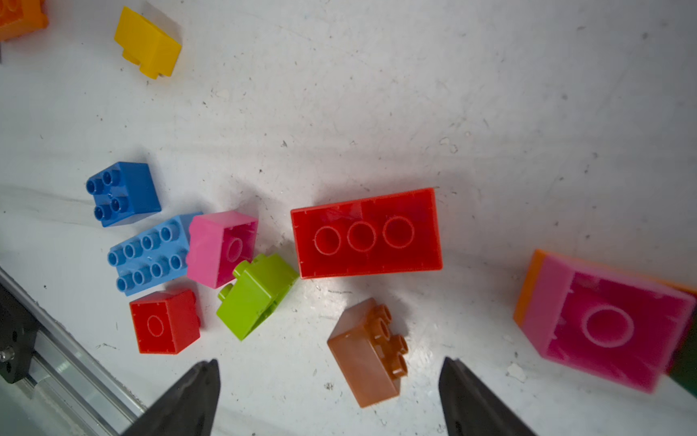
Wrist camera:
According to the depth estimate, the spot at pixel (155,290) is seven inches from the camera.
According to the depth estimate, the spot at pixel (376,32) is five inches from the camera.
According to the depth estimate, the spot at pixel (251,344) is seven inches from the camera.
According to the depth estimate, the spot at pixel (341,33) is five inches from the camera.
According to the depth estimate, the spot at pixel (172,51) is six inches from the camera.
